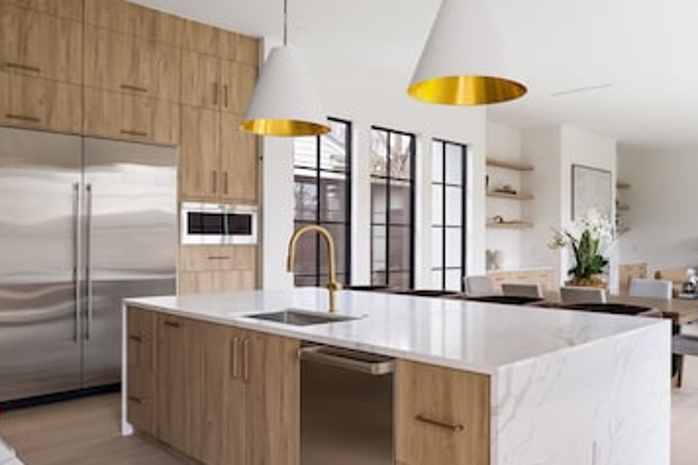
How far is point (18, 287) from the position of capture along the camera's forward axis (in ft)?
14.1

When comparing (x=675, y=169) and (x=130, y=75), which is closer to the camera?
(x=130, y=75)

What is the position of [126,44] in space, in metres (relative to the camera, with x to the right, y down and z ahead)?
(-1.53, -1.33, 4.74)

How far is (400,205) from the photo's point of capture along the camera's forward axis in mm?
6598

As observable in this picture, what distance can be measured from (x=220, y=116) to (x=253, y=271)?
4.22ft

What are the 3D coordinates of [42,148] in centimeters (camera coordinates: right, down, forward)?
(-193, -54, 438)

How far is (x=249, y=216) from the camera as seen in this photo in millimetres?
5341

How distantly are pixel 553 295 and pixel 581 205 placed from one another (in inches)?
166

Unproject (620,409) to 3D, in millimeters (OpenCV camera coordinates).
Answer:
(985, 642, 2099)

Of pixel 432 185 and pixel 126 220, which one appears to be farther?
pixel 432 185

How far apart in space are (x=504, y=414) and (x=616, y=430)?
72cm

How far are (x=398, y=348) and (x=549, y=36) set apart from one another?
3.85m

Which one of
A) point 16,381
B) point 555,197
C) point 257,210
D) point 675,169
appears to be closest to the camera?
point 16,381

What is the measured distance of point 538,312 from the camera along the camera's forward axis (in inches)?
104

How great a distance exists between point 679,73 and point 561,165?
2.79 meters

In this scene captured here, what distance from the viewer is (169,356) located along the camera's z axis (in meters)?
3.18

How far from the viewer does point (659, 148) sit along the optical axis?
10253 mm

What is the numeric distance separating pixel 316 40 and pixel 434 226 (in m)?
2.62

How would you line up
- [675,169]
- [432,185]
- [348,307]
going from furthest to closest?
[675,169] > [432,185] > [348,307]

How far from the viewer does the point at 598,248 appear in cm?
464

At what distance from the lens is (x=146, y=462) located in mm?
3221

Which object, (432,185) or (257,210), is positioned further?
(432,185)

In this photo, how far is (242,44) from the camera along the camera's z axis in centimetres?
535
